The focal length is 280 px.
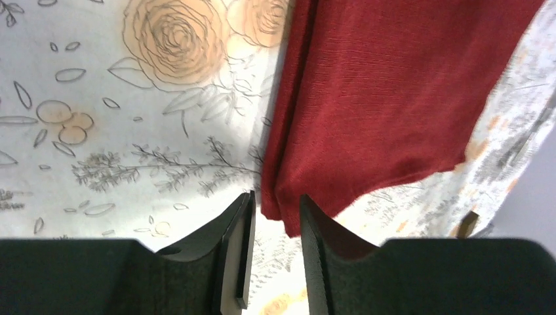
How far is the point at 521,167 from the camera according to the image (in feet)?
1.855

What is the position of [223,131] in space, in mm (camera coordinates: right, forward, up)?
(-27, 137, 14)

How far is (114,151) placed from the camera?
11.3 centimetres

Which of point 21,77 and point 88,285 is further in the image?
point 21,77

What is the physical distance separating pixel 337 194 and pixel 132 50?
0.520 feet

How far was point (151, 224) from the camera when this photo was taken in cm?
13.9

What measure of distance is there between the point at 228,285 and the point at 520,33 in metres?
0.338

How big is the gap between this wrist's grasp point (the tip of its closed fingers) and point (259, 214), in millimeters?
37

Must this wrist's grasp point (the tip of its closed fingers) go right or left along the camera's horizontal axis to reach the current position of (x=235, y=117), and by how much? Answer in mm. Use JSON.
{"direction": "left", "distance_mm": 19}

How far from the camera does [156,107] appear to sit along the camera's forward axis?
0.373 feet

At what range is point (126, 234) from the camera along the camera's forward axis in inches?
5.25

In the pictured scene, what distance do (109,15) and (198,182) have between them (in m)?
0.079

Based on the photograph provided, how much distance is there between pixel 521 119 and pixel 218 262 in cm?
51.5

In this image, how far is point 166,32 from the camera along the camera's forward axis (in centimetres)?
10.3

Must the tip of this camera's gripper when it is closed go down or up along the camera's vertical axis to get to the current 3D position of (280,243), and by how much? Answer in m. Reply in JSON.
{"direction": "down", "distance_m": 0.043}

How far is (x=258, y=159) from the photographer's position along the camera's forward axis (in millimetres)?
158

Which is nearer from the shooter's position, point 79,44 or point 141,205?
point 79,44

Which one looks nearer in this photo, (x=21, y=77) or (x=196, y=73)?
(x=21, y=77)

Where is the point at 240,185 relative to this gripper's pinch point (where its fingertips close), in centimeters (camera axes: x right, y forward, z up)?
(-2.0, 1.1, 0.5)

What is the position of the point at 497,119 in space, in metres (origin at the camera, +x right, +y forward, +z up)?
(0.275, 0.351, 0.051)

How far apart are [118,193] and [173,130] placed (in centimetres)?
3.7

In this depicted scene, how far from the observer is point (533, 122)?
0.453 meters

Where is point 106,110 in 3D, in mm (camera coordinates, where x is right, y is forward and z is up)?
(-64, 104, 19)

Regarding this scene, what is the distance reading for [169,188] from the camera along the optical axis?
5.31 inches

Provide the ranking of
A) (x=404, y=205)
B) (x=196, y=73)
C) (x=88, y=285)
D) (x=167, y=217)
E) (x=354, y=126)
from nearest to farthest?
(x=88, y=285) < (x=196, y=73) < (x=167, y=217) < (x=354, y=126) < (x=404, y=205)

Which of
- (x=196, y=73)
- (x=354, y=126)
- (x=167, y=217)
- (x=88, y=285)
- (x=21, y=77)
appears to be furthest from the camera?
(x=354, y=126)

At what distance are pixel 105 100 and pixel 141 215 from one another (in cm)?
5.7
